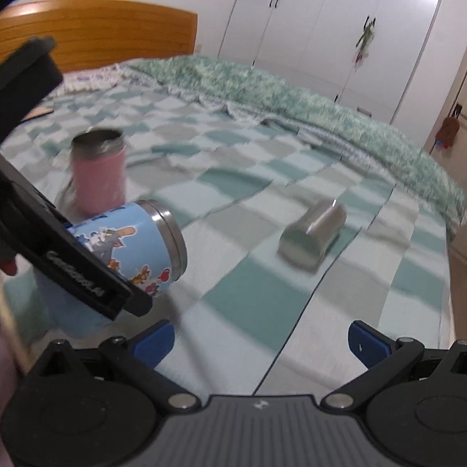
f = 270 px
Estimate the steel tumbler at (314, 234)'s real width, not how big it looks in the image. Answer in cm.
6.2 centimetres
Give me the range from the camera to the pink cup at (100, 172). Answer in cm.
29.2 centimetres
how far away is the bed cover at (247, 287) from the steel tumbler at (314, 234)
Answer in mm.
119 millimetres
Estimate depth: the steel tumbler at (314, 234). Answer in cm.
36.1 centimetres
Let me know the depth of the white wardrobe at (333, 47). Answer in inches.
61.1 inches
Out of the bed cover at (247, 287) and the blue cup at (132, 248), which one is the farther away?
The bed cover
